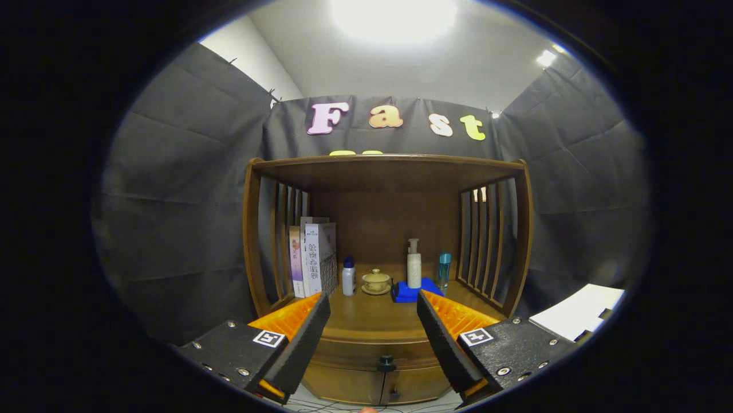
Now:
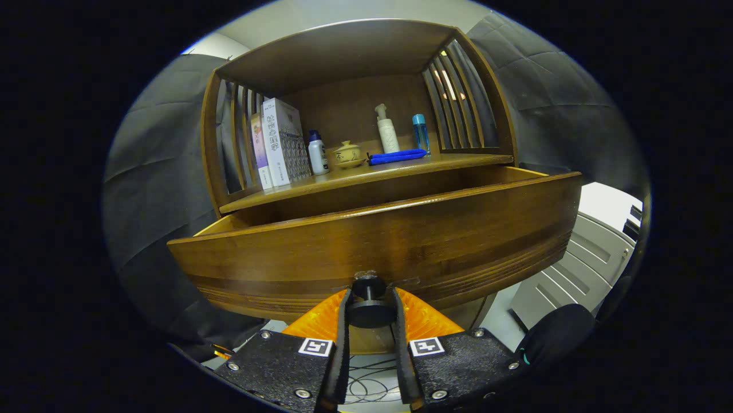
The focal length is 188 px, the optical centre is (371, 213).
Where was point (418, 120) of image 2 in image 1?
[445, 260]
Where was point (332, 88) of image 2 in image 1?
[371, 199]
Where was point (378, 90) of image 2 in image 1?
[414, 208]
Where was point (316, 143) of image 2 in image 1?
[349, 271]
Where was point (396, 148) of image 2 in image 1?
[419, 282]
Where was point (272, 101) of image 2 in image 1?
[316, 227]
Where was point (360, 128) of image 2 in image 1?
[390, 248]
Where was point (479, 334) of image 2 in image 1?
on the gripper
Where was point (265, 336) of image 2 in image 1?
on the gripper
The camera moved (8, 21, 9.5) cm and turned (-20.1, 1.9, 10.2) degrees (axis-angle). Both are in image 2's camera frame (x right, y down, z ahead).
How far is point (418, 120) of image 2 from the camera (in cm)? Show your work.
Match in image 1: (445, 260)
Lens distortion: too large to triangulate
Depth by eye ~ 43.3 cm
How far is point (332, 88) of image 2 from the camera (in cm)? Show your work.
Match in image 1: (371, 199)
Lens distortion: too large to triangulate
Depth by eye ~ 47.3 cm
